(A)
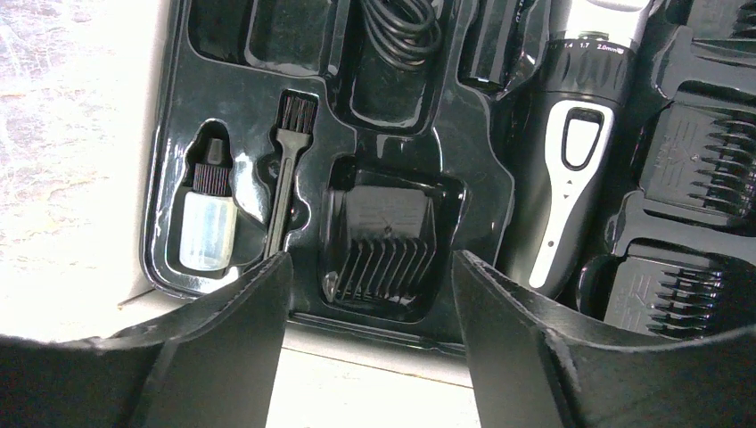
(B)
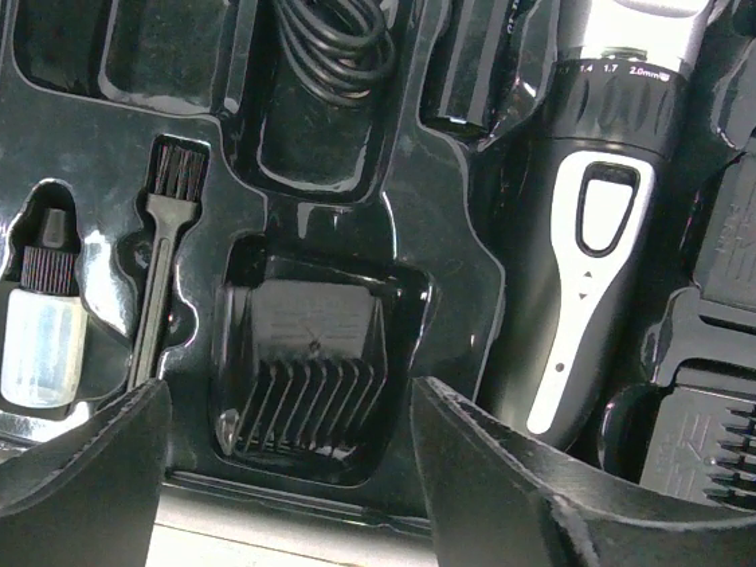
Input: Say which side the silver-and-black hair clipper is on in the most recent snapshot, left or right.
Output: Right
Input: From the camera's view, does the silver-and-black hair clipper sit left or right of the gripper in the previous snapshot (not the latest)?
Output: Right
